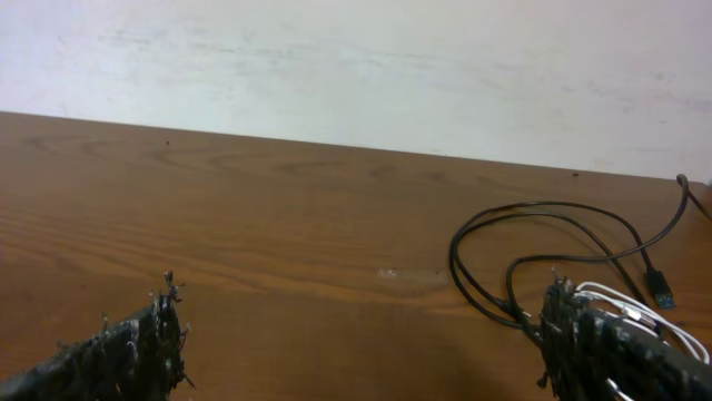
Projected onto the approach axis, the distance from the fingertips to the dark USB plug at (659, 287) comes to 8.5 inches.
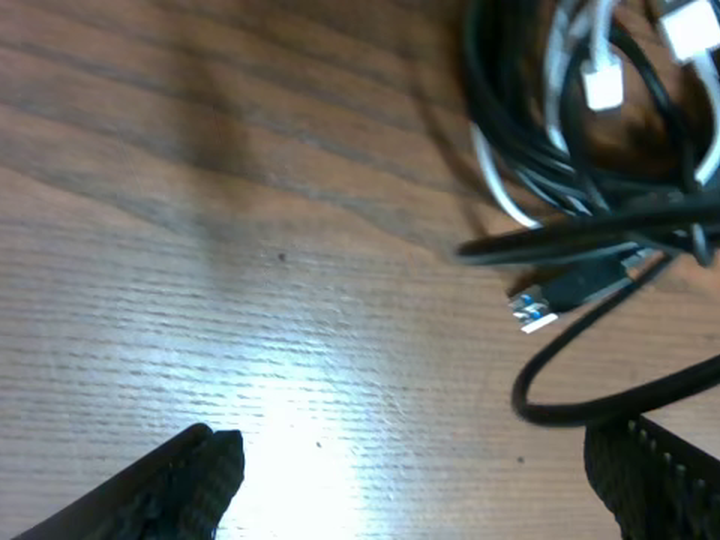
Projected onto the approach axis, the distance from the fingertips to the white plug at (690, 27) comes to 4.2 inches.
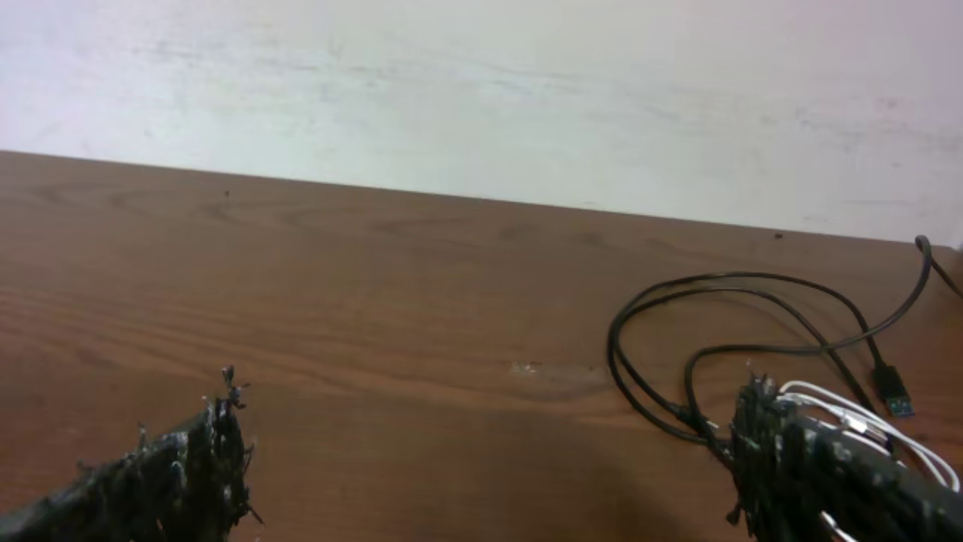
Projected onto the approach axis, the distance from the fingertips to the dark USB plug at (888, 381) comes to 8.8 inches.
